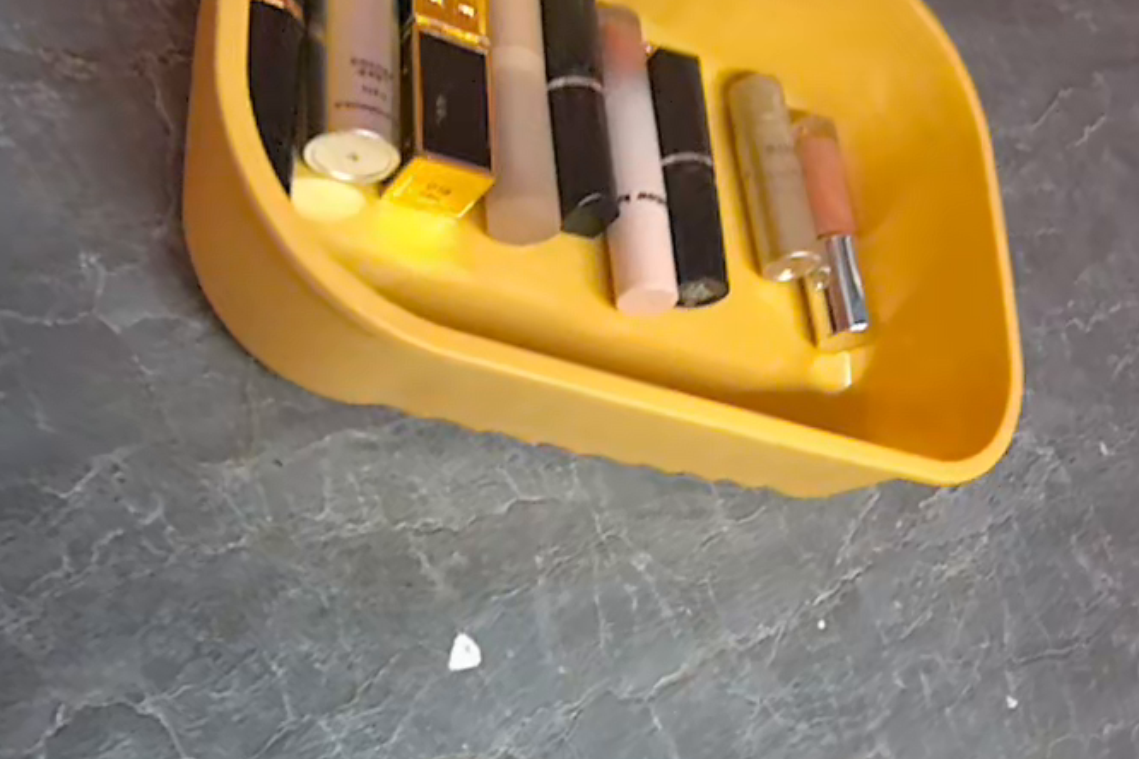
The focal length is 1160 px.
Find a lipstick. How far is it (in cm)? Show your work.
Pixel: (681, 111)
Endpoints: (672, 50), (705, 304)
Size in pixels = sqrt((705 - 672)**2 + (304 - 50)**2) = 256 px
Physical size ~ 8.0 cm
Depth = focal length * physical size / size in pixels = 1160 * 8.0 / 256 = 36.2 cm
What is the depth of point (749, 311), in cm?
38.4
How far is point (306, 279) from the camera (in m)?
0.216
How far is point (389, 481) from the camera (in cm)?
28.5
